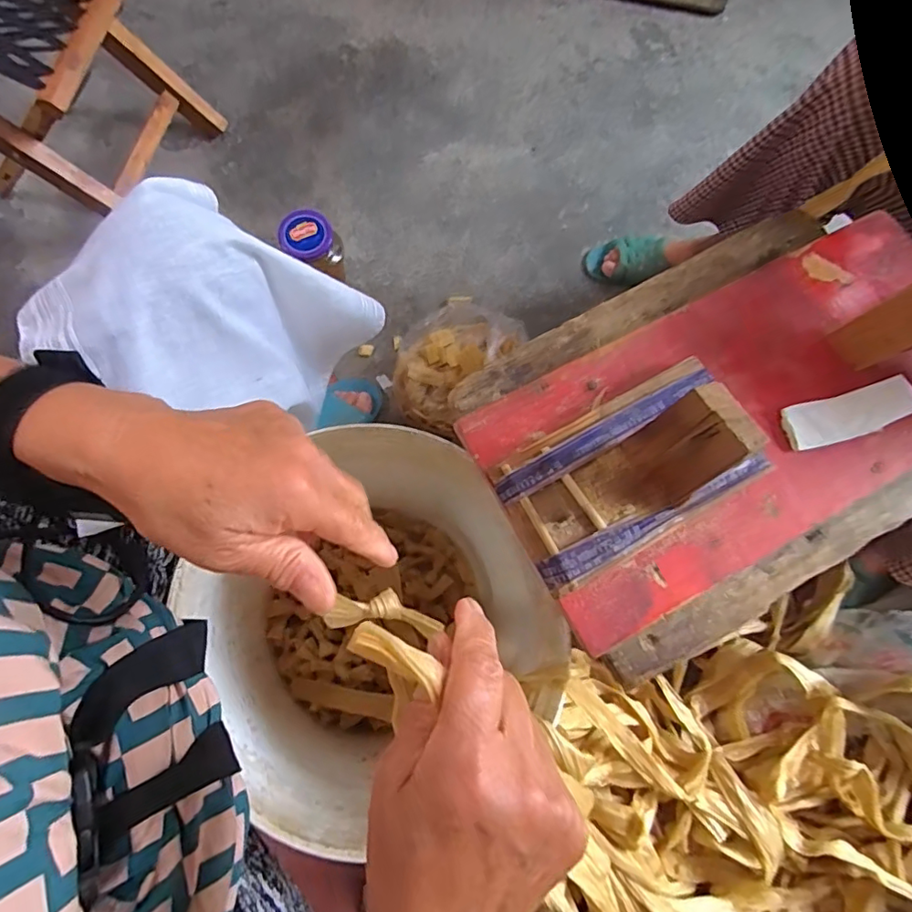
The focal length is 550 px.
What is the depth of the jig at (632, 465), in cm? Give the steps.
Edge pixels: (522, 540), (741, 407)
Real span ≈ 14.6 cm
Span in the image = √((741 - 522)² + (540 - 407)²) = 256 px
Depth = focal length × real span / span in the image = 550 × 14.6 / 256 = 31.4 cm
